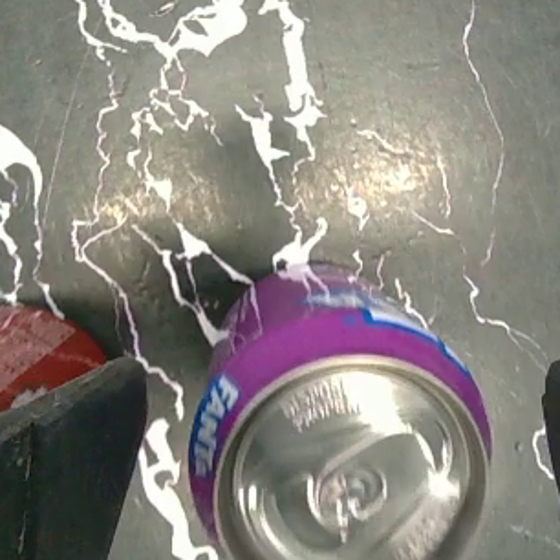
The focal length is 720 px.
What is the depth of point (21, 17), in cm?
22.0
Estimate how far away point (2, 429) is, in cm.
10.0
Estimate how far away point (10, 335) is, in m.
0.198
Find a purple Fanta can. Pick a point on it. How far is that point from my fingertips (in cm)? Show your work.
Where the fingertips would meet: at (346, 371), depth ≈ 14.9 cm
Purple Fanta can: at (341, 438), depth ≈ 13.5 cm
Forward = object depth − fingertip depth = 13.5 − 14.9 = -1.4 cm
Right of the fingertips ≈ 0.0 cm
Down from the fingertips ≈ 1.1 cm
Straight-line distance = √(forward² + right² + down²) = √((-1.4)² + 0.0² + 1.1²) = 1.8 cm
